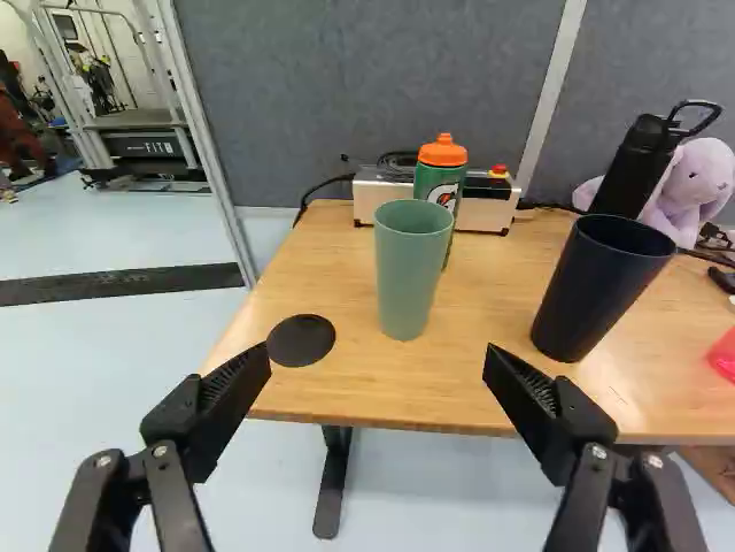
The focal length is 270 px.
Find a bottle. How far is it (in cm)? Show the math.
Position in the image: (442, 158)
Edge pixels: (416, 168), (464, 178)
Span in pixels = sqrt((464 - 416)**2 + (178 - 168)**2) = 49 px
Real span ~ 7.0 cm
Depth = focal length * real span / span in pixels = 270 * 7.0 / 49 = 38.6 cm
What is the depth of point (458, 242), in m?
0.591
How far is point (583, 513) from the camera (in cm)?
8.2
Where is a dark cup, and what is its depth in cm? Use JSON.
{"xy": [613, 255], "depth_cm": 24.9}
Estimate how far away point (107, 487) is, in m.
0.089
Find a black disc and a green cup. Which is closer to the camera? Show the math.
Black disc: at (302, 338), depth ~ 37.6 cm
Green cup: at (402, 307), depth ~ 33.6 cm
Comparison: 33.6 < 37.6
Closer: green cup
